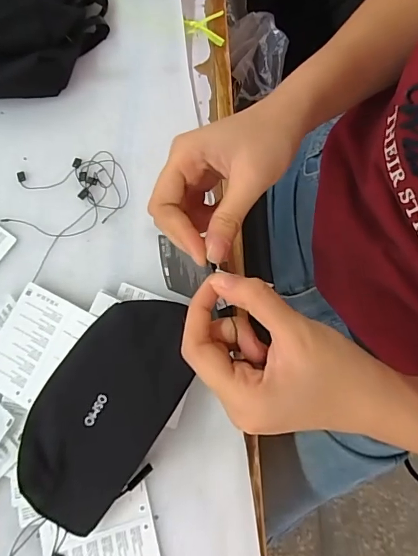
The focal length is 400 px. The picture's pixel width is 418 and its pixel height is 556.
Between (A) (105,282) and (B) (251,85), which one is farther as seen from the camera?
(B) (251,85)

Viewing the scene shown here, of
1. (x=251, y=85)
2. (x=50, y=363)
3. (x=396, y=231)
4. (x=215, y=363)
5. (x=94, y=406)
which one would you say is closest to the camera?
(x=215, y=363)

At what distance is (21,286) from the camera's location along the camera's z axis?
1.254ft

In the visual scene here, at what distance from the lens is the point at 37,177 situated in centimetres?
39.5

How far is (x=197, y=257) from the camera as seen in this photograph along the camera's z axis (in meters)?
0.24

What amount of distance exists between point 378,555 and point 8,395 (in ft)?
3.56

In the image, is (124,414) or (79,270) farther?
(79,270)

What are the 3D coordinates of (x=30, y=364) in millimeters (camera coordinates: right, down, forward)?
(-158, 71, 374)

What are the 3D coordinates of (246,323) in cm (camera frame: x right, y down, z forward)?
(2.1, 2.3, 24.7)

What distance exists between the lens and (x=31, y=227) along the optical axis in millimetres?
391

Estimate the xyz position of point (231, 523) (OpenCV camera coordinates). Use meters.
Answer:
(0.017, 0.193, 0.385)

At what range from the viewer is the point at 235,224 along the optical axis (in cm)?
24.2

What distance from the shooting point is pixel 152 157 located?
1.320ft

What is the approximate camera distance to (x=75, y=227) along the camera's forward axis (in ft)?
1.29

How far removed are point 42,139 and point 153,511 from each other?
13.97 inches

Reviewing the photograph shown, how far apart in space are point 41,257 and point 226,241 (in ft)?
0.74

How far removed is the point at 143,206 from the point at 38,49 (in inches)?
7.49

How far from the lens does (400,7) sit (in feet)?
0.95

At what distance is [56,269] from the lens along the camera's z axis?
0.39 meters

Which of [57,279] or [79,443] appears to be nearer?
[79,443]

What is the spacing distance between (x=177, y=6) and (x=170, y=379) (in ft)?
1.29

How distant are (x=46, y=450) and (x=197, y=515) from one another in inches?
5.48

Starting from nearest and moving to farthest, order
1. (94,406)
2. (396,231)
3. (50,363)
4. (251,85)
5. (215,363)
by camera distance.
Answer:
(215,363)
(396,231)
(94,406)
(50,363)
(251,85)
